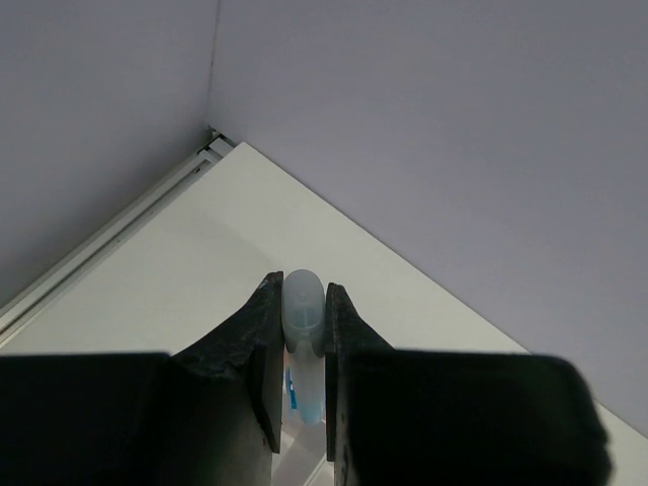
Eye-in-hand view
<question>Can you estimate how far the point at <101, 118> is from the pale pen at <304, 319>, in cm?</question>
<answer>32.2 centimeters</answer>
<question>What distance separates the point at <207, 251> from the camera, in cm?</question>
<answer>42.6 centimeters</answer>
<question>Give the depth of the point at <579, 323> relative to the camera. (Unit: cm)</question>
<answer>43.1 centimeters</answer>
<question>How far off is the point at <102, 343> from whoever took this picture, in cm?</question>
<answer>35.3 centimeters</answer>
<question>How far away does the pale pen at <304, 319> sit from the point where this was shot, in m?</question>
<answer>0.115 meters</answer>
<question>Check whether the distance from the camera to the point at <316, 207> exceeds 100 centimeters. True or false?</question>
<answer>false</answer>
